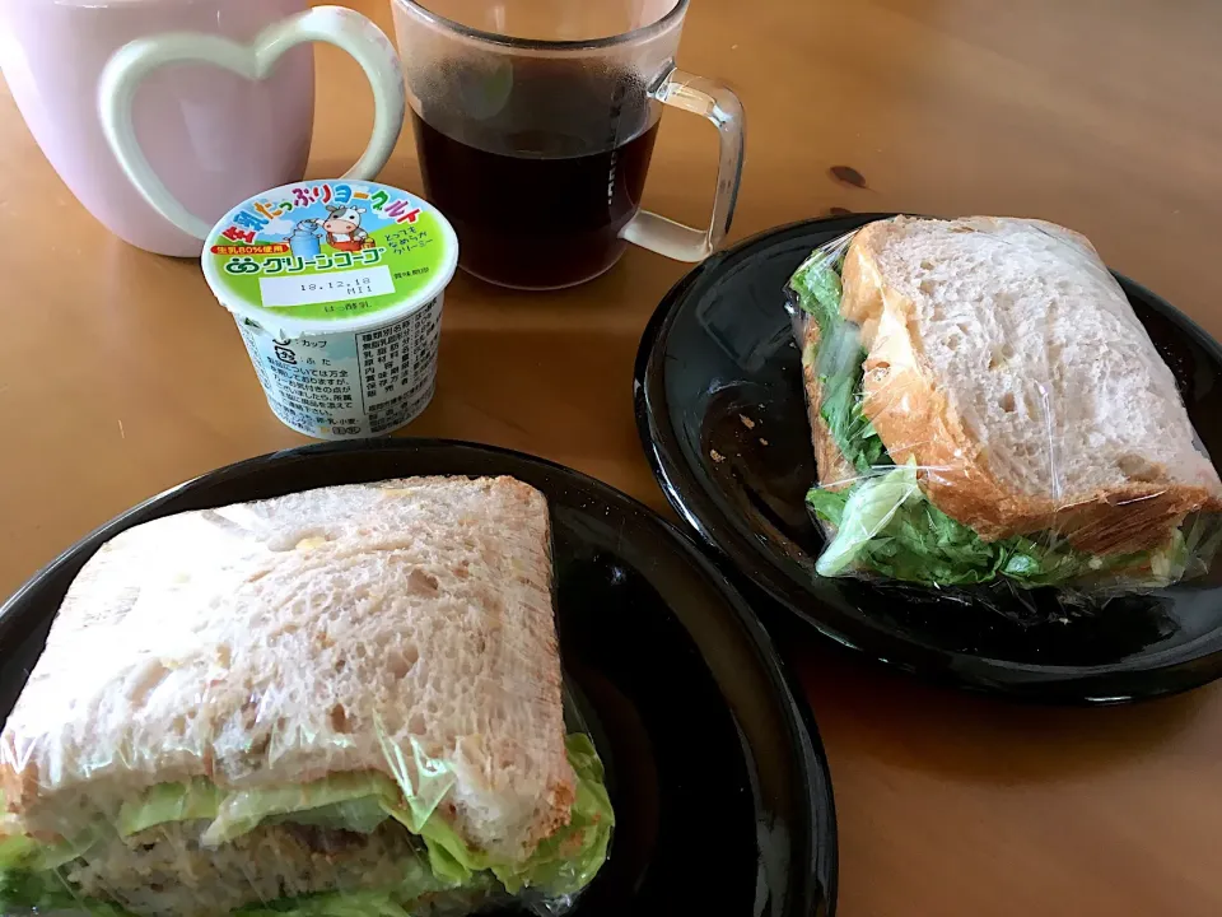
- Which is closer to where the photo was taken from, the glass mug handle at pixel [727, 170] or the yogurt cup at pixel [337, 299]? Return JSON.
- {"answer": "yogurt cup"}
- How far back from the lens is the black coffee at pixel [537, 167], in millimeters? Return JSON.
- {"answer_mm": 415}
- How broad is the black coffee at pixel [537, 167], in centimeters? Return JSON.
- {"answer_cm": 7.2}
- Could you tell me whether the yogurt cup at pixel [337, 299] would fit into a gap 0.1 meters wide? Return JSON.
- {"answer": true}
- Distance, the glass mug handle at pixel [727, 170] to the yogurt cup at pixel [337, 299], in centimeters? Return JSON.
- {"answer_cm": 13.9}
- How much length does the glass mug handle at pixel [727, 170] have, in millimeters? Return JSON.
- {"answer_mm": 58}
